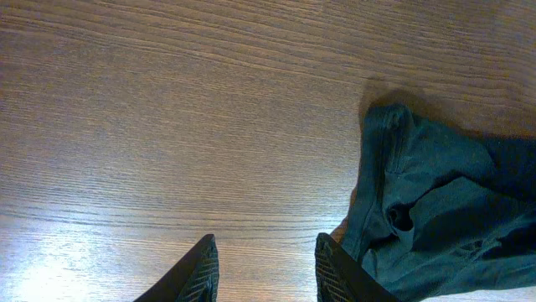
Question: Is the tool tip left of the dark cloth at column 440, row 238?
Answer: Yep

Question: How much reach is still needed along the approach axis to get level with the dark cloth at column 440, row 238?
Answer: 5.6 in or so.

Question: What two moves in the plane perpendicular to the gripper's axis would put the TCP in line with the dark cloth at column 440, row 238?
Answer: Go 7.1 in right and 5.2 in down.

